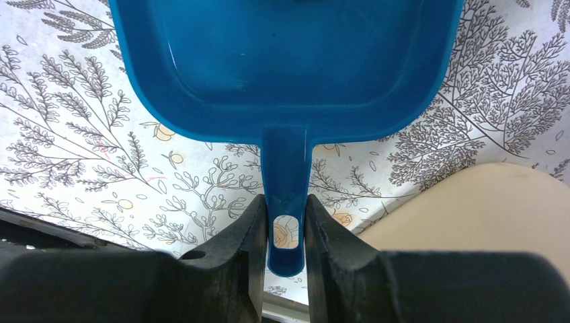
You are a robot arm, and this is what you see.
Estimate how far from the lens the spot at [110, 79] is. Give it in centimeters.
The spot at [110, 79] sits about 13.8 centimeters away.
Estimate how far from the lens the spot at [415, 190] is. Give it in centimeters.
The spot at [415, 190] sits about 19.6 centimeters away.
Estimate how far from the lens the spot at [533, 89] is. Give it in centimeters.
The spot at [533, 89] sits about 15.3 centimeters away.
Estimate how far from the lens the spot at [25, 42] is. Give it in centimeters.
The spot at [25, 42] sits about 12.6 centimeters away.
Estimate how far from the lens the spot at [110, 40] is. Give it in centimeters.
The spot at [110, 40] sits about 12.8 centimeters away.
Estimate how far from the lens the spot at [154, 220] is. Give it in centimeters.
The spot at [154, 220] sits about 20.0 centimeters away.
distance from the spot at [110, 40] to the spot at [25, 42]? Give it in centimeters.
Roughly 3.7 centimeters.
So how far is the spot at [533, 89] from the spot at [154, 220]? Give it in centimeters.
Around 24.1 centimeters.
